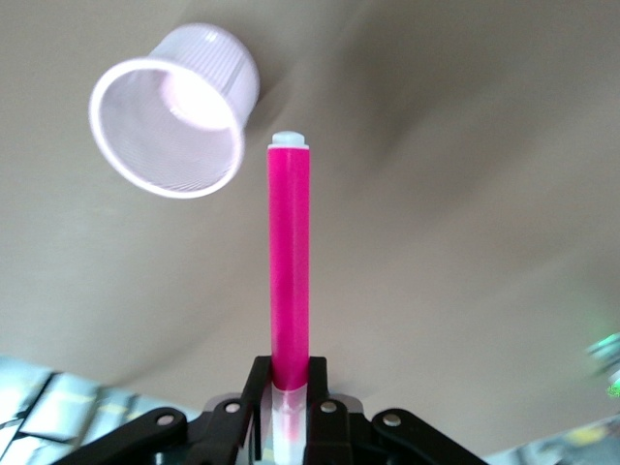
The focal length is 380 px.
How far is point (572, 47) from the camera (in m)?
0.27
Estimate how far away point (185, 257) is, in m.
0.42
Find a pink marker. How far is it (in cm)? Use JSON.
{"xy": [289, 152], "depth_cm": 12.1}
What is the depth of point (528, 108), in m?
0.30
